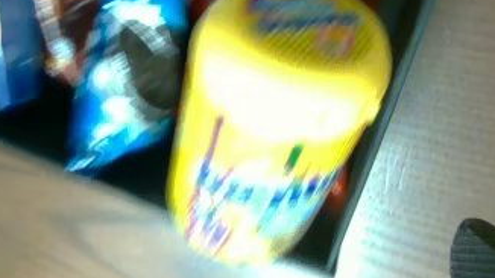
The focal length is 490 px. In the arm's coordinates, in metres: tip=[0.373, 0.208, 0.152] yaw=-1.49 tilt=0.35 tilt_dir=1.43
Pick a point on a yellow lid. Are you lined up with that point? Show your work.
Yellow lid: at (289, 52)
Spot straight below the gripper: (261, 151)
Error right in the picture ≈ 0.005 m
Error up in the picture ≈ 0.028 m
Picture right, in the arm's axes = (cos(yaw), sin(yaw)) = (cos(-1.49), sin(-1.49)) = (0.081, -0.997)
Picture up, in the arm's axes = (-sin(yaw), cos(yaw)) = (0.997, 0.081)
Move = error right × picture right + error up × picture up = 0.005 × (0.081, -0.997) + 0.028 × (0.997, 0.081) = (0.028, -0.003) m
New position = tip + move = (0.373, 0.208) + (0.028, -0.003) = (0.401, 0.205) m
Distance to move = √(0.028² + (-0.003)²) = 0.028 m
Lined up (within 0.02 m)? 0.028 ≥ 0.02, so no
